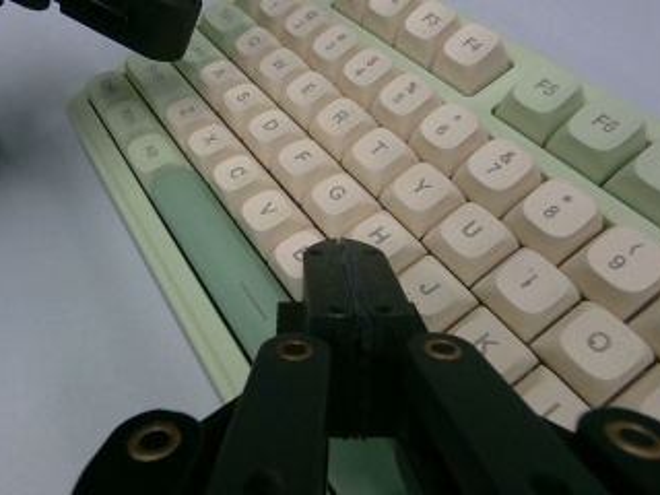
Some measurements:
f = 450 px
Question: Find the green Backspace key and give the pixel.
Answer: can't see any green Backspace key

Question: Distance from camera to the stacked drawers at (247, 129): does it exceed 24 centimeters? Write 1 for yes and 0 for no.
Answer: not in frame

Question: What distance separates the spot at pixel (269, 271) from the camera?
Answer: approximately 12.5 centimeters

